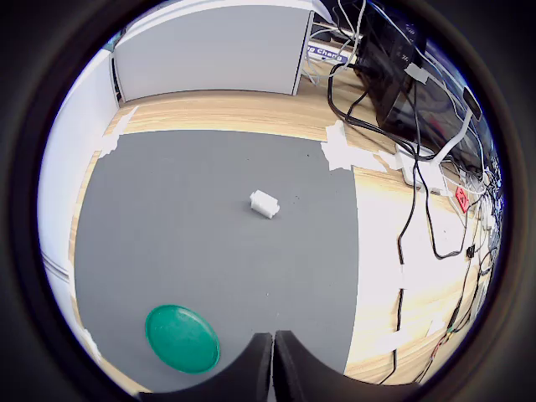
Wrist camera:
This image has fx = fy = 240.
Operator: Please, the length of the white terminal, in cm? Format: JSON
Robot: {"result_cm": 3.2}
Operator: Estimate the distance between the camera and the white terminal. Give it in cm. Format: JSON
Robot: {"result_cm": 23.9}
Operator: Estimate the real-world distance between the green lid @ column 181, row 337 and the white terminal @ column 264, row 204. Give it in cm. Format: JSON
Robot: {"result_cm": 16.8}
Operator: Where along the depth axis is the green lid, counting from the camera, in cm? Format: JSON
Robot: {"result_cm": 18.4}
